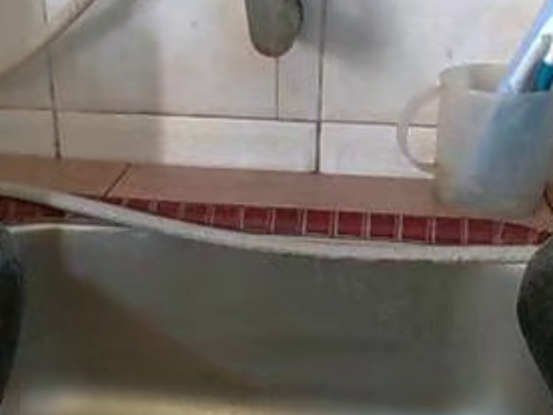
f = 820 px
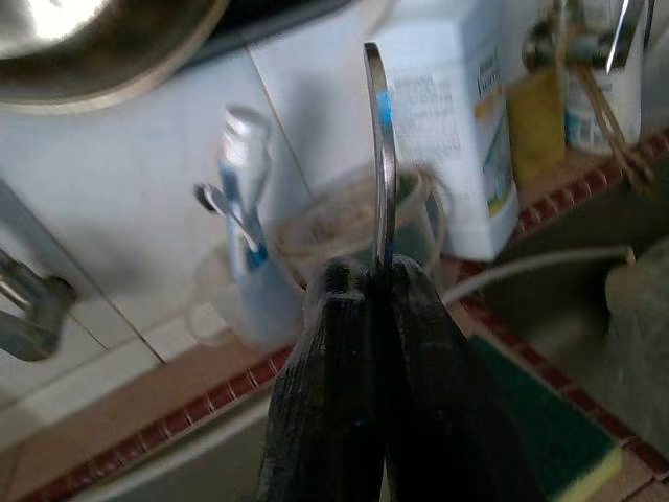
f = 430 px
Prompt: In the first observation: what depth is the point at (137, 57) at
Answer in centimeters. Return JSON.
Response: {"answer_cm": 53.4}

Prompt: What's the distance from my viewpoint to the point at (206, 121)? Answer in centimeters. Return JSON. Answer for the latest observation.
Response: {"answer_cm": 31.0}

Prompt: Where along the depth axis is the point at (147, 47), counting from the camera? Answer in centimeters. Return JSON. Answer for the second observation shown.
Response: {"answer_cm": 23.8}

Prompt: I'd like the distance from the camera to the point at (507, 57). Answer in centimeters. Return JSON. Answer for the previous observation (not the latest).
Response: {"answer_cm": 50.7}

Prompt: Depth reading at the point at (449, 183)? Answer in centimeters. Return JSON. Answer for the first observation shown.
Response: {"answer_cm": 48.7}

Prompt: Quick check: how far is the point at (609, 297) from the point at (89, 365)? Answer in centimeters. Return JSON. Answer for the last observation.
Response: {"answer_cm": 44.6}

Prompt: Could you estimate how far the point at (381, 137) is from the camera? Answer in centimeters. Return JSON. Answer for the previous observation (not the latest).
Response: {"answer_cm": 53.4}

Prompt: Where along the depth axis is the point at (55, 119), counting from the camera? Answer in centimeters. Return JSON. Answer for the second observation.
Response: {"answer_cm": 27.5}

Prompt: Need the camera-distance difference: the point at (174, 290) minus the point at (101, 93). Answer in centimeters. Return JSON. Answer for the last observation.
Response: {"answer_cm": 10.6}

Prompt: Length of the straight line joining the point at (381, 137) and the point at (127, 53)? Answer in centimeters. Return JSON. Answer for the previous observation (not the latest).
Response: {"answer_cm": 17.8}

